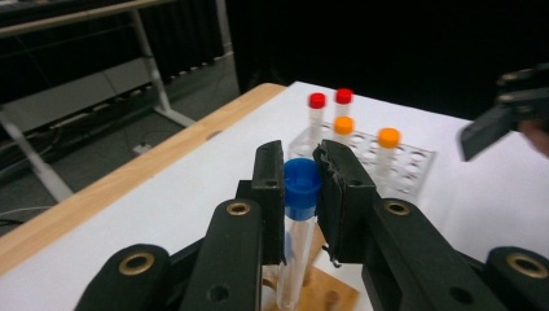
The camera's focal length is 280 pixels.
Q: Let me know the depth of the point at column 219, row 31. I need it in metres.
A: Roughly 2.543 m from the viewpoint.
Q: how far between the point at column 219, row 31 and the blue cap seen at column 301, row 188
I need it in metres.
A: Close to 2.751 m.
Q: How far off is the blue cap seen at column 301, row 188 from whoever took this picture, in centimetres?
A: I'd say 8.9 cm.
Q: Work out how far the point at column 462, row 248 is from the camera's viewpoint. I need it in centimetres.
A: I'd say 30.0 cm.
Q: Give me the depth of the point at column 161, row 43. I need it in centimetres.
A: The point at column 161, row 43 sits about 214.7 cm away.
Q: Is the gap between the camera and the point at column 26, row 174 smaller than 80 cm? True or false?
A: False
